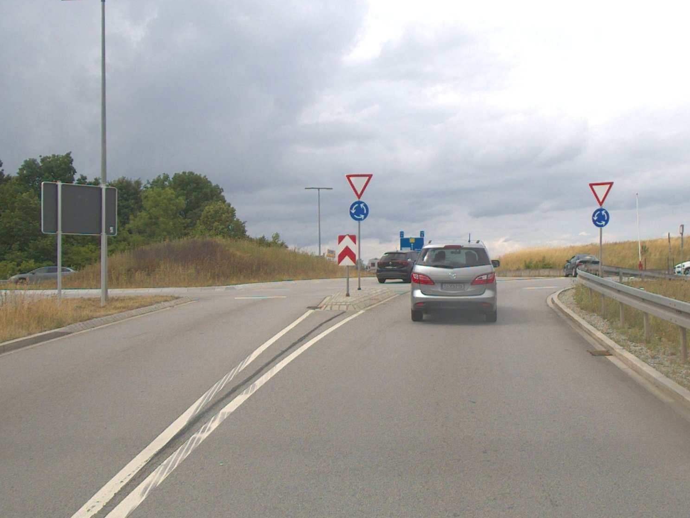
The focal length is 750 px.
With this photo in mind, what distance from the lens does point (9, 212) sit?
70.7 m

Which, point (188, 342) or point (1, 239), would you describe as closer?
point (188, 342)

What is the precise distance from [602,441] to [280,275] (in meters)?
36.7

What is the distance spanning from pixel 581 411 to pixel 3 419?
17.3 ft

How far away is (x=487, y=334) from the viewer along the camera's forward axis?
43.7ft

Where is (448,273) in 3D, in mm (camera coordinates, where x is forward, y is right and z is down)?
(14219, 1965, 256)

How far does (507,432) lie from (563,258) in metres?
64.8

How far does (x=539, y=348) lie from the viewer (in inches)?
454

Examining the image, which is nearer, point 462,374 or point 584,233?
point 462,374

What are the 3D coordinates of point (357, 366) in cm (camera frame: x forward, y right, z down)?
(987, 17, 134)

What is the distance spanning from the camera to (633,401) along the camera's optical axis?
7.63 m

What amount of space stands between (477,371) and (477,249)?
542cm

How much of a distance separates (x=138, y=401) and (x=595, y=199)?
18608 mm

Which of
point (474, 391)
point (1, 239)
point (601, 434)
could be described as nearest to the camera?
point (601, 434)

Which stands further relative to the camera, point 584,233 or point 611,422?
point 584,233

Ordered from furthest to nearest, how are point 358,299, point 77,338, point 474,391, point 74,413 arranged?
point 358,299
point 77,338
point 474,391
point 74,413

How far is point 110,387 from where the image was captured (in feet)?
27.9

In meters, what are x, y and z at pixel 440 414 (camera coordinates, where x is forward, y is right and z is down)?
(7.02, 0.89, 1.39)

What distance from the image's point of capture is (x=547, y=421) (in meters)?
6.69

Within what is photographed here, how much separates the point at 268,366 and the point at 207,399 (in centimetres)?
220

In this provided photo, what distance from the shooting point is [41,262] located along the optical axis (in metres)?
66.5

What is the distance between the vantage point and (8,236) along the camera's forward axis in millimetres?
67288

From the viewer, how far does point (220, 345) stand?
39.8ft
